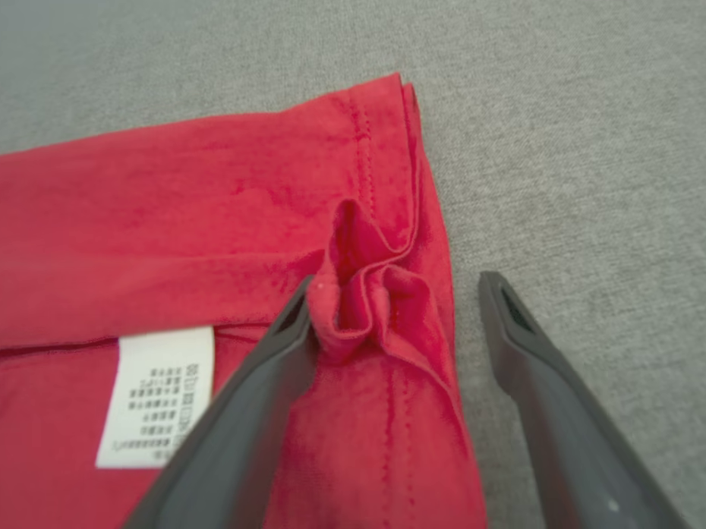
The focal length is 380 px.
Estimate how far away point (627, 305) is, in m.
0.09
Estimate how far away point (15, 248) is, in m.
0.12
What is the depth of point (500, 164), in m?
0.12
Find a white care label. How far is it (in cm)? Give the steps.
Pixel: (158, 396)
Opposite edges: (145, 468), (171, 331)
Span in pixels = √((171 - 145)² + (468 - 331)²) = 139 px
Real span ≈ 3.3 cm
Depth = focal length · real span / span in pixels = 380 · 3.3 / 139 = 9.0 cm
